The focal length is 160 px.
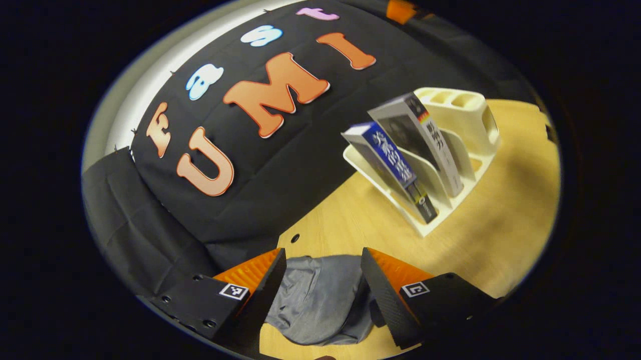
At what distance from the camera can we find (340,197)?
667 mm

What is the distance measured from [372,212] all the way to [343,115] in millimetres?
460

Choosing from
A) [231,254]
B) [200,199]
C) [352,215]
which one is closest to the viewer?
[352,215]

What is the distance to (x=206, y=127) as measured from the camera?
585mm

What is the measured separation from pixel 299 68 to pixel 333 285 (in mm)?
838

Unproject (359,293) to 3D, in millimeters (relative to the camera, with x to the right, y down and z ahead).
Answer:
(75, 230, 221)

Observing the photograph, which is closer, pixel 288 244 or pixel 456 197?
pixel 456 197

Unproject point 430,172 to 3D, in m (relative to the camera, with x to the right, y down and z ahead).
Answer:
(0.190, -0.021, 0.224)

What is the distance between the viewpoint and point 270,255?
12.8 centimetres

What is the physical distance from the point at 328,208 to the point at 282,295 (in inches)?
17.19

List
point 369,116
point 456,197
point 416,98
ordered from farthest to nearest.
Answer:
1. point 369,116
2. point 456,197
3. point 416,98

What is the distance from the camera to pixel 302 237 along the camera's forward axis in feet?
2.076

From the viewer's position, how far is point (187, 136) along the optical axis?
1.949 ft

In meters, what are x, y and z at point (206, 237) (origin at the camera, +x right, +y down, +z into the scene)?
(-0.798, 0.438, 0.862)

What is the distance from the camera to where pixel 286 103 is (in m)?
0.568

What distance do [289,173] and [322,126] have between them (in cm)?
27.4

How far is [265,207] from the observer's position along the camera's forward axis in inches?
30.07

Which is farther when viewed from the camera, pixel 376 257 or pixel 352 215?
pixel 352 215

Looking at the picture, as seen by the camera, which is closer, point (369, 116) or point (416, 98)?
point (416, 98)

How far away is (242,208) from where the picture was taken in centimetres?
76.2

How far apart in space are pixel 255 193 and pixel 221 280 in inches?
27.78

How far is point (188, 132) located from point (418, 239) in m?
1.037

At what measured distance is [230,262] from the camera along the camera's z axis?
89.4 centimetres
